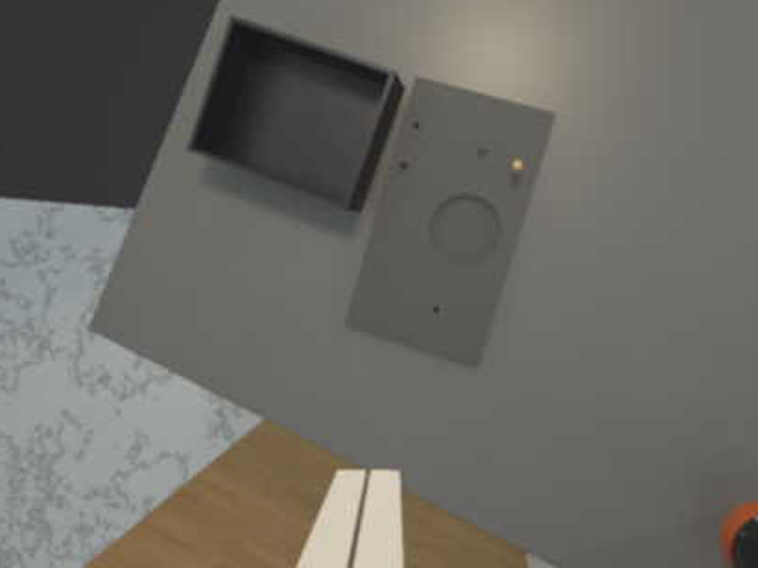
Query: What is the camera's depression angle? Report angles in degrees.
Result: 78 deg
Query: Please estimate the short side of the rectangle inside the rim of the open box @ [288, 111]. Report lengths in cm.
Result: 8.3 centimetres
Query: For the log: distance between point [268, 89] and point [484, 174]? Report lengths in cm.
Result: 16.0 centimetres
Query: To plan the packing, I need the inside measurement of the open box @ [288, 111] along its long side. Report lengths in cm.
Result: 10.5 centimetres
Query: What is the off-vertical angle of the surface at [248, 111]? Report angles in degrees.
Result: 90 deg
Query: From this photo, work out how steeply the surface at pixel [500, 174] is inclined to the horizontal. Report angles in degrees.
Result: 0 deg
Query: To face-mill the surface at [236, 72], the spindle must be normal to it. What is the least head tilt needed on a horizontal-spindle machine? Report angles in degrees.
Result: 1 deg
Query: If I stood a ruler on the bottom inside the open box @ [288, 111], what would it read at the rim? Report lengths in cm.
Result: 3.6 centimetres
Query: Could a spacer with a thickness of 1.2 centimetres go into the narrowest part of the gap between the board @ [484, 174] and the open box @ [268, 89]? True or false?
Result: false
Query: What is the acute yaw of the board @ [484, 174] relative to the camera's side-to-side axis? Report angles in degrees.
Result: 74 deg
